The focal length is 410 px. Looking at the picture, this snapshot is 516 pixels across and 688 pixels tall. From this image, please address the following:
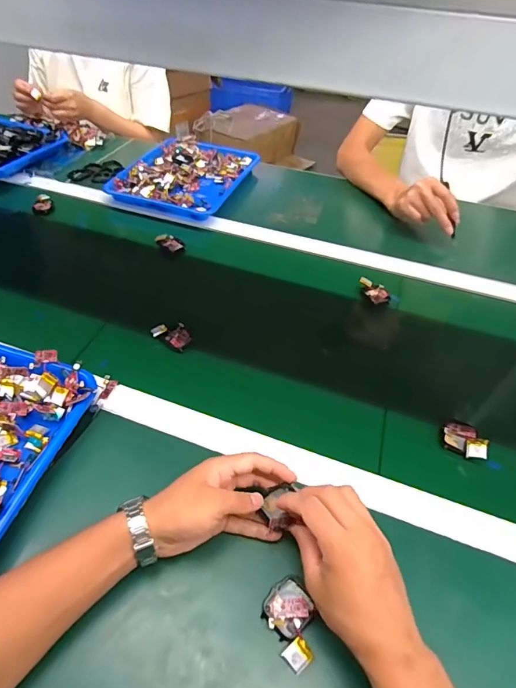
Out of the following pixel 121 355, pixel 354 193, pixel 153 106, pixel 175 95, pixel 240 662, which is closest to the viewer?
pixel 240 662

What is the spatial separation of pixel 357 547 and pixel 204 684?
0.171m

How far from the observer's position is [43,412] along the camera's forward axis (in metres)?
0.460

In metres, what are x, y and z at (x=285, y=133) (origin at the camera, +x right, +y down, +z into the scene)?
(0.132, -1.117, 2.223)

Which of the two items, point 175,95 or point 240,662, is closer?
point 240,662

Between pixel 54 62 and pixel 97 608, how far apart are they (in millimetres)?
1262

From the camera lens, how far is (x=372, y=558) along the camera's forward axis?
0.322 metres

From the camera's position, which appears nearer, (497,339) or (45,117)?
(45,117)

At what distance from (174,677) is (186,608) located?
49mm

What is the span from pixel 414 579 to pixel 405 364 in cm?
90.5

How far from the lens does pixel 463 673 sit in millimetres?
386

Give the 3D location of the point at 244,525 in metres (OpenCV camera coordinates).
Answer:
(-0.015, 0.179, 0.407)

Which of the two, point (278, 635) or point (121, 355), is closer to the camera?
point (278, 635)

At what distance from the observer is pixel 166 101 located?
3.546 feet

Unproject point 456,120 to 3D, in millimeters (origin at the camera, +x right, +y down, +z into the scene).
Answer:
(399, -458, 895)

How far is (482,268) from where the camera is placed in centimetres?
104.5

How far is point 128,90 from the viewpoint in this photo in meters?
1.037

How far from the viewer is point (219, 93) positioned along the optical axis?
7.825ft

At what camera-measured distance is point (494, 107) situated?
9.13 inches

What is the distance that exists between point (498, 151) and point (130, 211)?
0.762 metres

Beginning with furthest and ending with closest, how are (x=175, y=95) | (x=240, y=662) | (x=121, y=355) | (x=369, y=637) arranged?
(x=175, y=95) > (x=121, y=355) > (x=240, y=662) > (x=369, y=637)

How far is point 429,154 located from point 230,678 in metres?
0.997

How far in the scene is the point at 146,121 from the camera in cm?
109.1
